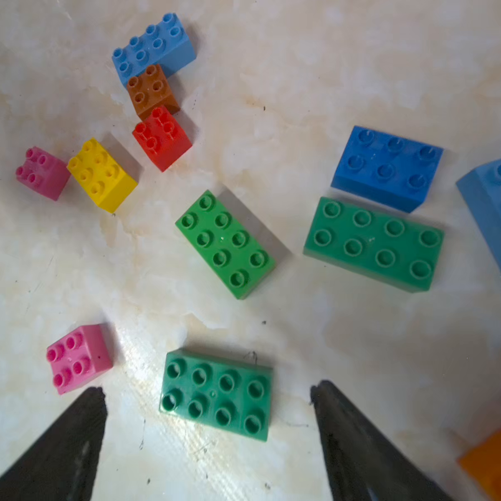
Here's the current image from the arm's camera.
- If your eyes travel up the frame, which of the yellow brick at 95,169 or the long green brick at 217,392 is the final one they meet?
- The yellow brick.
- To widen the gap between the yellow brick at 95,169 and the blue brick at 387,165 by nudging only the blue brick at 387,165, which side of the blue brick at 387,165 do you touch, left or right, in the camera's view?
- Left.
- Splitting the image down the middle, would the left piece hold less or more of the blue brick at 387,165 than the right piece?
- Less.
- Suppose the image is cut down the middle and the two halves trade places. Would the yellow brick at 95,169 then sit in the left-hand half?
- No.
